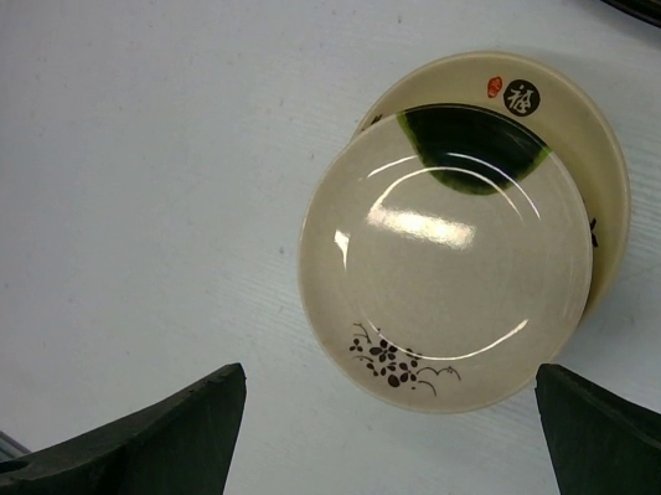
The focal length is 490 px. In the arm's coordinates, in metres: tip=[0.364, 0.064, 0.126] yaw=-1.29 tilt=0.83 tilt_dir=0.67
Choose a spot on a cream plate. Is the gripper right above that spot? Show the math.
Cream plate: pixel (447, 242)
Going straight down, the gripper lands at: (472, 328)
Error right in the image ≈ -0.014 m
Error up in the image ≈ 0.044 m
Image right, in the arm's axes = (cos(yaw), sin(yaw)) = (cos(-1.29), sin(-1.29)) = (0.277, -0.961)
Image up, in the arm's axes = (-sin(yaw), cos(yaw)) = (0.961, 0.277)
Move = error right * image right + error up * image up = -0.014 * (0.277, -0.961) + 0.044 * (0.961, 0.277) = (0.038, 0.026) m
Target = tip + move = (0.364, 0.064) + (0.038, 0.026) = (0.402, 0.090) m
Length of the move = sqrt(0.038^2 + 0.026^2) = 0.046 m
Lined up (within 0.02 m)? 0.046 >= 0.02, so no
